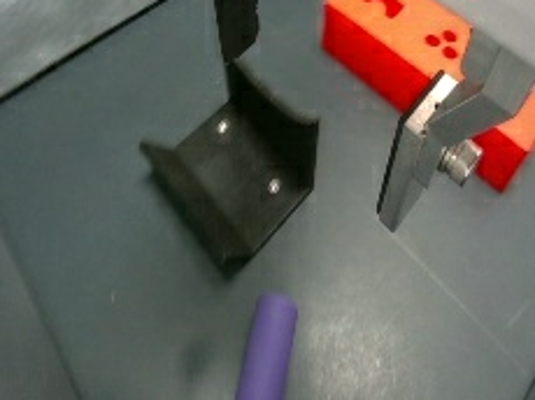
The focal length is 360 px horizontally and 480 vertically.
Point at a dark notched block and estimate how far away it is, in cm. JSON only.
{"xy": [243, 173], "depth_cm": 34.7}
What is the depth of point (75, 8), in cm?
41.8
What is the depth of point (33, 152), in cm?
36.3
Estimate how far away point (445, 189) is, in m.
0.350
